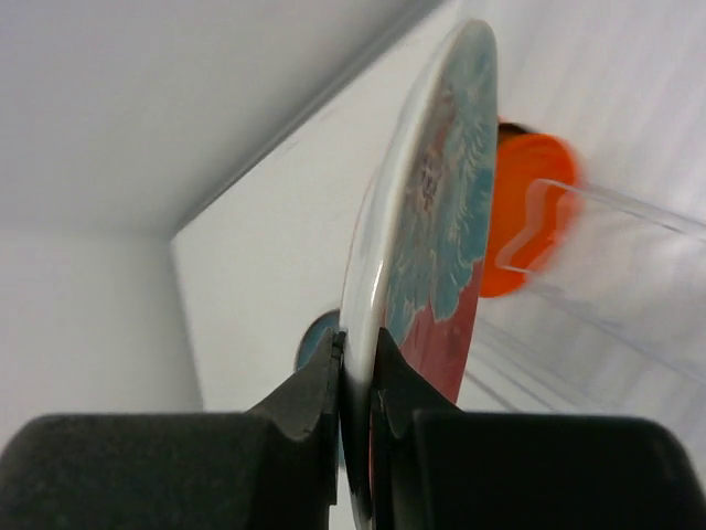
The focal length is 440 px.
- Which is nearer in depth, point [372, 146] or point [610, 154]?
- Point [610, 154] sits closer.
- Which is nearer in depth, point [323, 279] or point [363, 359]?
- Point [363, 359] sits closer.
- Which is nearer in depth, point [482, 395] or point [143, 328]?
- Point [482, 395] sits closer.
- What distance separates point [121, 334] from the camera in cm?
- That's 87.9 cm.
